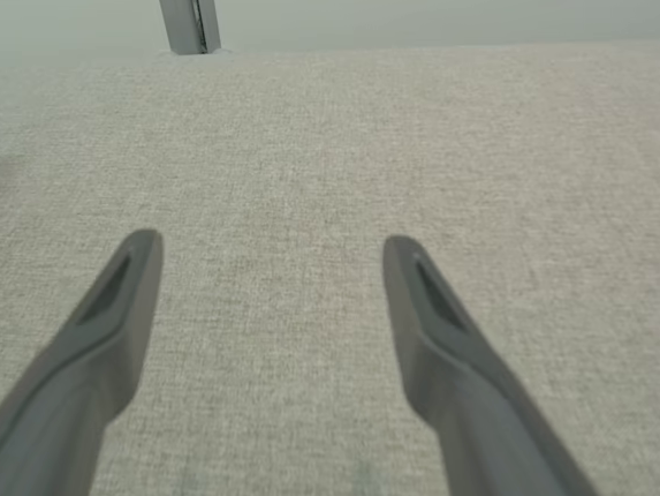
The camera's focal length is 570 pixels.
Operator: Which of the surface at (272, 81) and the surface at (172, 366) is at the greater distance from the camera?
Robot: the surface at (272, 81)
Operator: Which of the surface at (399, 87) and the surface at (399, 148) is at the greater distance from the camera?
Robot: the surface at (399, 87)
Operator: Which of the surface at (14, 40) and the surface at (66, 420) is at the greater distance from the camera?
Robot: the surface at (14, 40)
Operator: Less than 17 inches between the lens and the surface at (217, 373)? (Y/N)
Robot: Y
